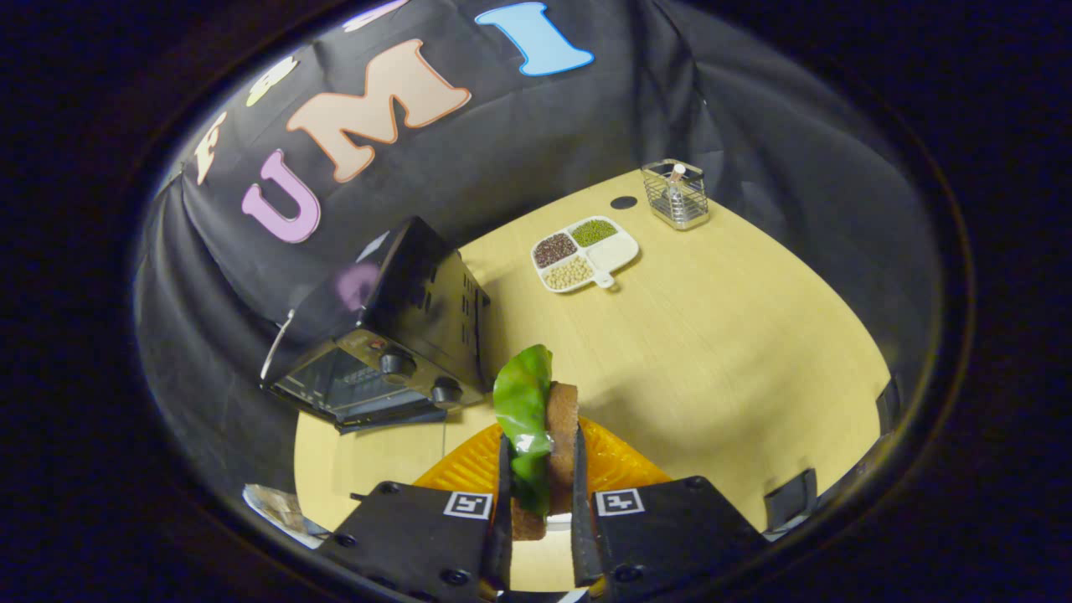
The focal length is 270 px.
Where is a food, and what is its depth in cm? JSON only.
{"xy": [571, 273], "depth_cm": 39.6}
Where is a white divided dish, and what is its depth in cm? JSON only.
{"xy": [608, 254], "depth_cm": 39.1}
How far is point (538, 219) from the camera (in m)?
0.551
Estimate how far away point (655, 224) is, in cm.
40.2
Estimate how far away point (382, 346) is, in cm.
21.0
